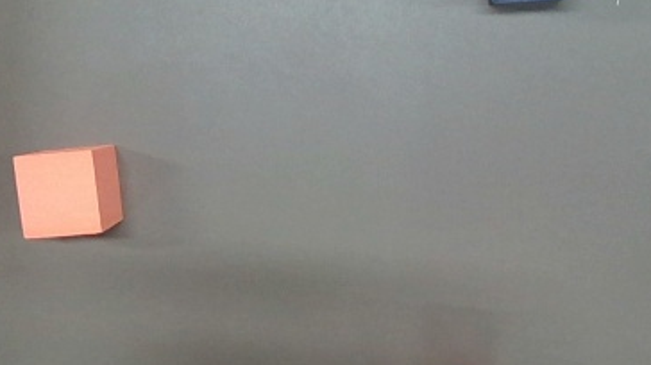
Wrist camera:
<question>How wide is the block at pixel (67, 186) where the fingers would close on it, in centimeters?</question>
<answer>7.4</answer>
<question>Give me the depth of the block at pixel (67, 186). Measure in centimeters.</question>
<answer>50.3</answer>
